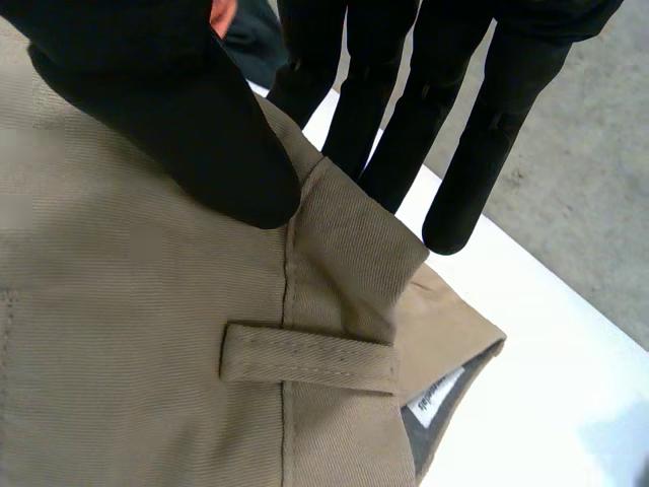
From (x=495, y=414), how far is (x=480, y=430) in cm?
2.4

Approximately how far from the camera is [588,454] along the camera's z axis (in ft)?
0.94

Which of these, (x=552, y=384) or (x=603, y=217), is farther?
(x=603, y=217)

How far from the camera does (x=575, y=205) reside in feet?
1.84

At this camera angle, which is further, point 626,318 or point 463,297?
point 626,318

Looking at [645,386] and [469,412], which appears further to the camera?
[645,386]

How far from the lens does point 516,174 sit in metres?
0.59

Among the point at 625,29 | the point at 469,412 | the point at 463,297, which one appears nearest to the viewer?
the point at 469,412

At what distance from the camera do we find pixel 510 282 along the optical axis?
0.46 meters

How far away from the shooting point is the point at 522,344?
1.170 feet

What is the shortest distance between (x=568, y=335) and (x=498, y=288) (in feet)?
0.31

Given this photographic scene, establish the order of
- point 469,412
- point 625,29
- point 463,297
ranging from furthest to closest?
point 625,29, point 463,297, point 469,412

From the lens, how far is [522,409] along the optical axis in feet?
0.94

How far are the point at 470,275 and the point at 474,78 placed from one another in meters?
0.34

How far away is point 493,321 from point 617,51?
0.41 meters

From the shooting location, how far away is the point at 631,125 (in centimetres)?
50.9

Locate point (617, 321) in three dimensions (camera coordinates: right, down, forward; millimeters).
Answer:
(420, 115, 560)

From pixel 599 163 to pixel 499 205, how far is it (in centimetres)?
13.9

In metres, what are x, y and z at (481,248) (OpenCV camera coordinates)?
(0.201, 0.010, 0.501)

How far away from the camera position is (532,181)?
0.58m

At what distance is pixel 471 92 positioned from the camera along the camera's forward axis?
0.61 m

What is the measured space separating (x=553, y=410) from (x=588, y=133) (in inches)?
15.91

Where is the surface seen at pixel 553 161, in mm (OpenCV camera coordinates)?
(332, -112, 567)
